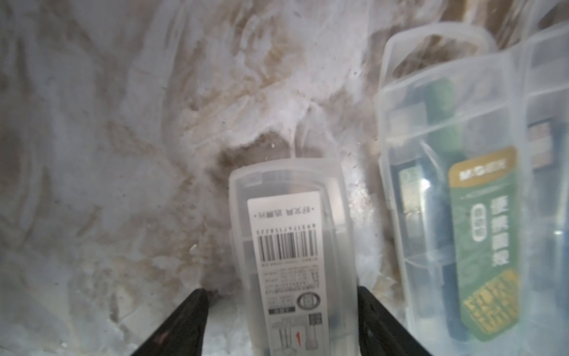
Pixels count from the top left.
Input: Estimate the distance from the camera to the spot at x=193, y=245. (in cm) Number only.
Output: 9.0
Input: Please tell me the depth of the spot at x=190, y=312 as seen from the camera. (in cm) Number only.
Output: 7.8
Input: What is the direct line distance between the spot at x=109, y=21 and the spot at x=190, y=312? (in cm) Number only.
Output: 10.4
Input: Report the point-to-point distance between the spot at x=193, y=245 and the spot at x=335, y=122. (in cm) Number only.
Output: 7.8
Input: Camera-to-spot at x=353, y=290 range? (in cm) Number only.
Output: 8.4
